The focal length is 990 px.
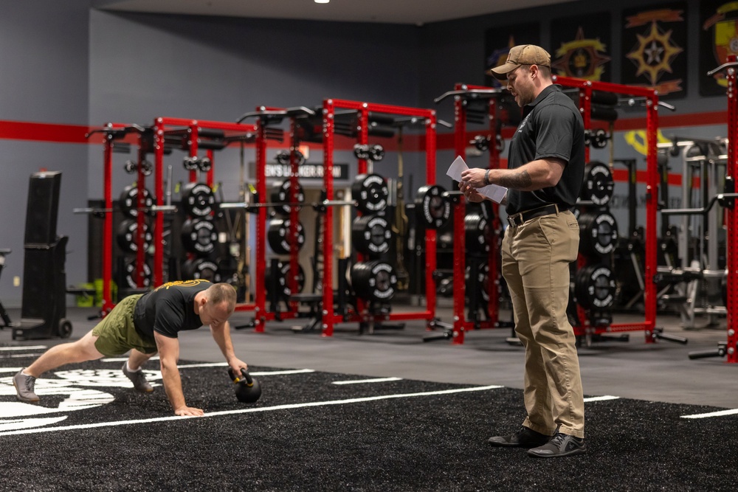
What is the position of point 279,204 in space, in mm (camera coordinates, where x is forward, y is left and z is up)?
(11117, 1008, 465)

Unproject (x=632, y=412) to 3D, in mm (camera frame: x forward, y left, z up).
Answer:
(5328, -1421, -899)

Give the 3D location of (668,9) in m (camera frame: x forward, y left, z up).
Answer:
(14.54, -4.40, 3.48)

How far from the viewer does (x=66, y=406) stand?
5465 millimetres

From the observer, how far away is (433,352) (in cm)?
899

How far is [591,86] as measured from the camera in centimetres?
947

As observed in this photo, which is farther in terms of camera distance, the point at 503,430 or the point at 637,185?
the point at 637,185

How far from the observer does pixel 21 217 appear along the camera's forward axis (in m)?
15.2

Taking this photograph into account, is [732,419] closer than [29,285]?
Yes

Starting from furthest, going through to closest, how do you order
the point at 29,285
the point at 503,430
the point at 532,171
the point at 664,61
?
the point at 664,61 → the point at 29,285 → the point at 503,430 → the point at 532,171

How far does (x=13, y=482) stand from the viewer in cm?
366

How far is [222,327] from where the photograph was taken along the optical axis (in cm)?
525

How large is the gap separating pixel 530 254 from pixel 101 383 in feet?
11.3

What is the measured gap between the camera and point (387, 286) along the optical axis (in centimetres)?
1065

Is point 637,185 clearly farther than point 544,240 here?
Yes

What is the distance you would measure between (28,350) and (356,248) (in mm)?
3534

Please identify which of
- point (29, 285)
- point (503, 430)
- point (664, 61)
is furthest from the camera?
point (664, 61)

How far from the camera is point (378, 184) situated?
10617 millimetres

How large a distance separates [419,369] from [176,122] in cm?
632

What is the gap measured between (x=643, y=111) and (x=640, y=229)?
232 cm

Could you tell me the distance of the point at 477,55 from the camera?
56.2 feet

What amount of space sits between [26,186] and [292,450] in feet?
39.8

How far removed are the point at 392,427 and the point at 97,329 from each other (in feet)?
5.92
